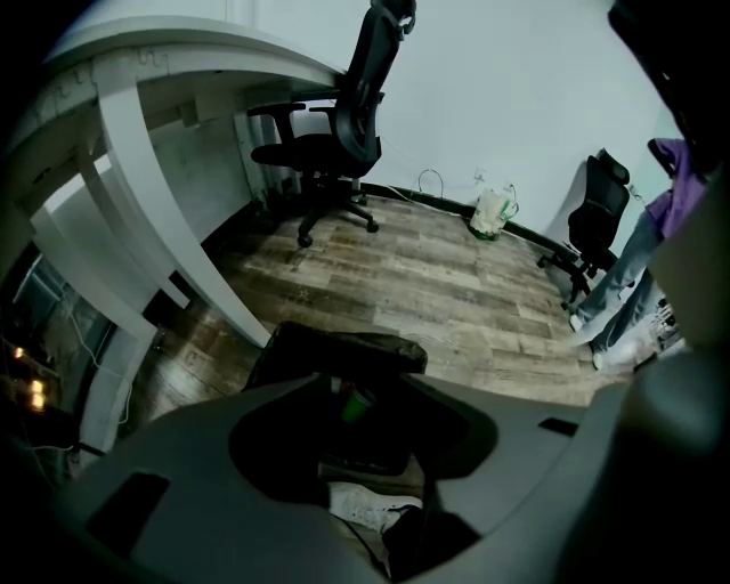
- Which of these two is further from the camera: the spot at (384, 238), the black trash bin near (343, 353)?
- The spot at (384, 238) is the more distant one.
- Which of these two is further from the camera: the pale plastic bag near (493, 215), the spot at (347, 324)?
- The pale plastic bag near (493, 215) is the more distant one.
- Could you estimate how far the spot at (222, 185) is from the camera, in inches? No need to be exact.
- Roughly 28 in.
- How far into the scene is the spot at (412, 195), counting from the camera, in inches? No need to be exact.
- Around 49 in.
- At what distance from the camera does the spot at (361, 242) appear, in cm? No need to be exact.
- Depth: 92 cm.
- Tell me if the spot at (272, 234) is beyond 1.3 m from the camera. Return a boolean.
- False
